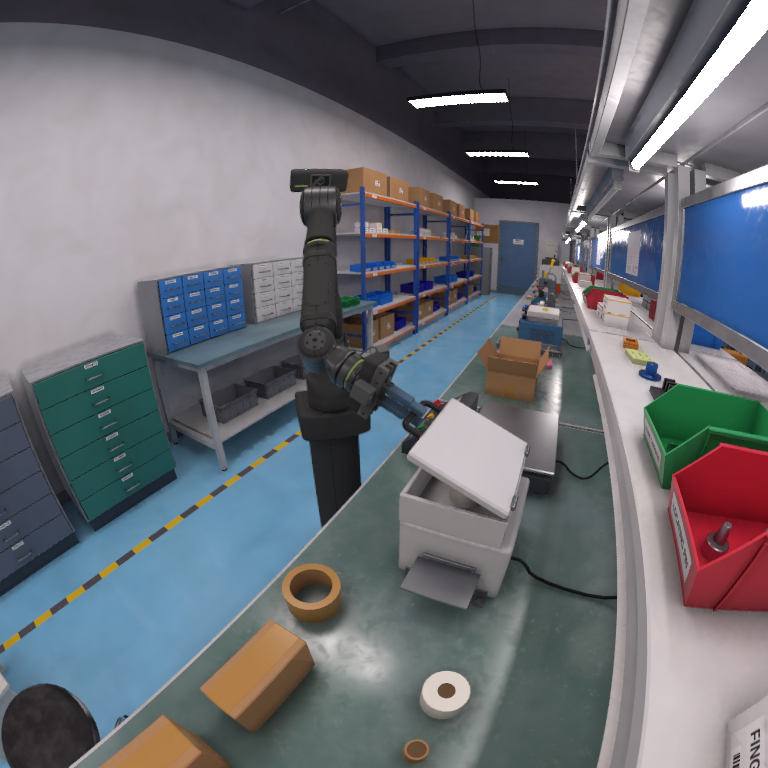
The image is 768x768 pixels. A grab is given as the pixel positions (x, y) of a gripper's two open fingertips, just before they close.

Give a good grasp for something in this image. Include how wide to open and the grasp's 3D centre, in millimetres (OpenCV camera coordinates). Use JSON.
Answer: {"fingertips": [[396, 746], [433, 758]], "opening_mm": 53, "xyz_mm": [41, 485, 288]}

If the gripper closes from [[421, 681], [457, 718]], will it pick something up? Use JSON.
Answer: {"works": true}

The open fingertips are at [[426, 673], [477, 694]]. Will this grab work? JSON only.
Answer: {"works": true}

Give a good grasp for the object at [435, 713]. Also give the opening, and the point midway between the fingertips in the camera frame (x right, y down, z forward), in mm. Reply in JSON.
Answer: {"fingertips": [[415, 687], [472, 705]], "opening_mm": 89, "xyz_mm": [86, 451, 369]}

